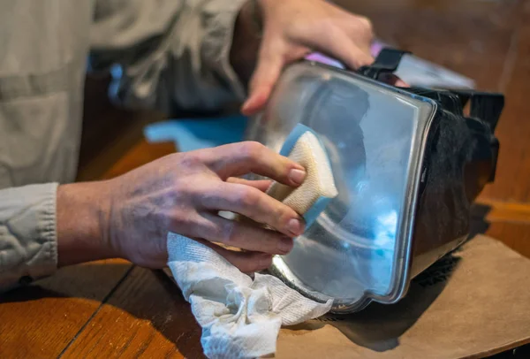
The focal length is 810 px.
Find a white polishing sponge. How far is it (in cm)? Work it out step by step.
Position in the image: (314, 179)
Opposite edges: (304, 126), (308, 226)
Apparent span = sqrt((308 - 304)^2 + (226 - 126)^2) = 100 px
True span: about 7.5 cm
Distance from the camera = focal length * true span / apparent span = 810 * 7.5 / 100 = 60.8 cm
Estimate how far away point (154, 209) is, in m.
0.627
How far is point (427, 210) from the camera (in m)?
0.588
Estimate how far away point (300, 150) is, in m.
0.615
